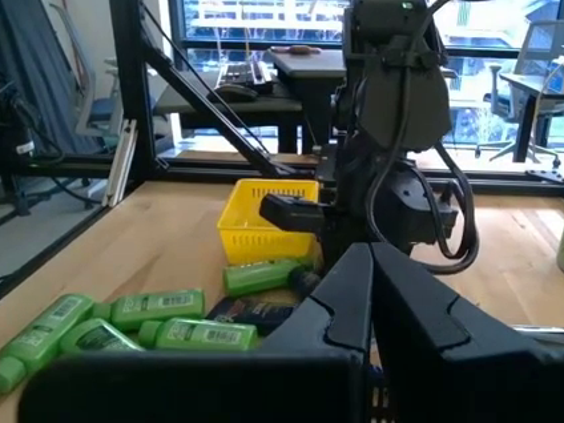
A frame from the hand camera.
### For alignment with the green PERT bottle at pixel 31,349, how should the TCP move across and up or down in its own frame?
25.2 cm to the left and 18.6 cm down

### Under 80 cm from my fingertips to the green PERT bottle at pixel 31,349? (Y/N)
Y

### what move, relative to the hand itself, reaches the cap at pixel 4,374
25.9 cm to the left, 19.1 cm down and 15.3 cm forward

